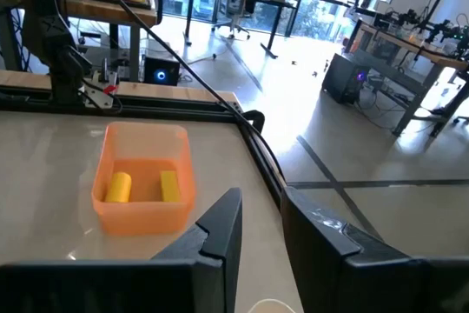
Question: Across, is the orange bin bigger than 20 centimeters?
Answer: No.

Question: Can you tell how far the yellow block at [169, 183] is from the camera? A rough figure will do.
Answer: I'd say 43 centimeters.

